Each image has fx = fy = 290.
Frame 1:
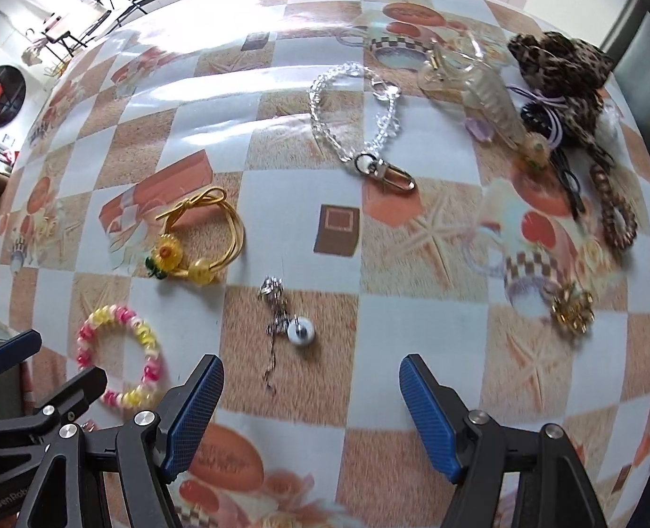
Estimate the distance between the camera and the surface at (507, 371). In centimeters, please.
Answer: ~11.6 centimetres
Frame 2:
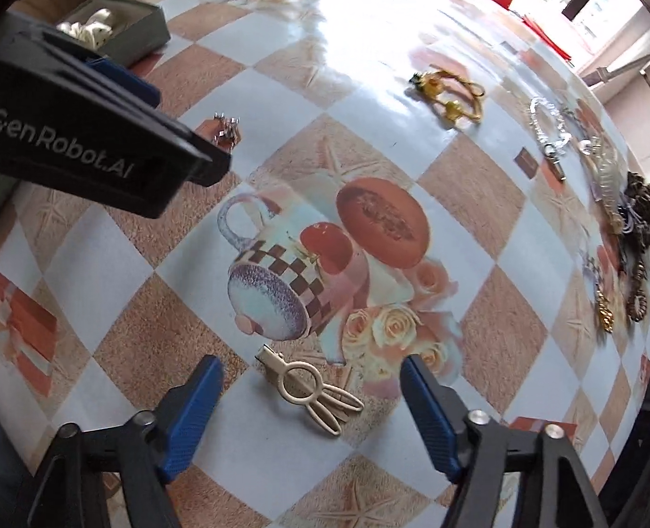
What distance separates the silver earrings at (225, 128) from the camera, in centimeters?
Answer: ~14.3 centimetres
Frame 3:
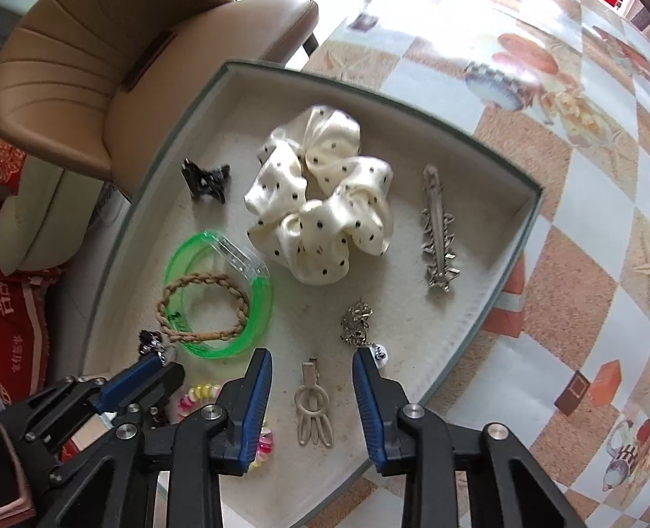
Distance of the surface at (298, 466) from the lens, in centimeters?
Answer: ~14.5 centimetres
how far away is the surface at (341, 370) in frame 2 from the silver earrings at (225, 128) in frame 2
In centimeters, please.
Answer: ~14.0 centimetres
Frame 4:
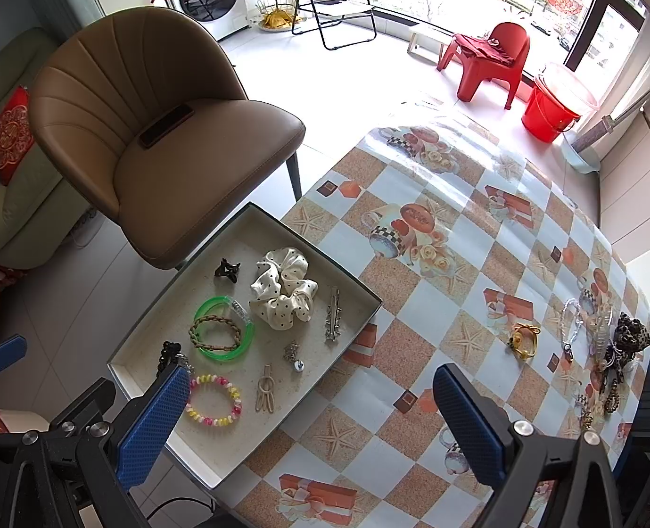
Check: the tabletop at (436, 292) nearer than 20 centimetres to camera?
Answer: no
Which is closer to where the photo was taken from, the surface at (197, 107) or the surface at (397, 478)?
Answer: the surface at (397, 478)
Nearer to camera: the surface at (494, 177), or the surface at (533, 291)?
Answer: the surface at (533, 291)
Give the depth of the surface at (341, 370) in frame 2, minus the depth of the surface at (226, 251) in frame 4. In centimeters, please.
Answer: -23.8 centimetres
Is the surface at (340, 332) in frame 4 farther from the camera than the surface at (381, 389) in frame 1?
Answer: yes
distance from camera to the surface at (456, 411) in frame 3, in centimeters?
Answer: ~13.2 centimetres
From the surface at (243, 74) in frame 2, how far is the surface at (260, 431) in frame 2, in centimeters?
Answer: ~20.5 centimetres
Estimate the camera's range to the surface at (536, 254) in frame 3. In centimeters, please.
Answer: ~12.9 centimetres
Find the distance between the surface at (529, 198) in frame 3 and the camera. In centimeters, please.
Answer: ~11.0 centimetres
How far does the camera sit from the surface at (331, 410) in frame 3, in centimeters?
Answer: ~14.4 centimetres
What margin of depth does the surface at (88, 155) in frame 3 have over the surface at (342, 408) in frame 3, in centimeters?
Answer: ~23.8 centimetres
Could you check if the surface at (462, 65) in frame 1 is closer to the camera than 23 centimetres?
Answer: yes
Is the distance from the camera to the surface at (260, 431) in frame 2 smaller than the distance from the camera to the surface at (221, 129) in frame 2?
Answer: yes
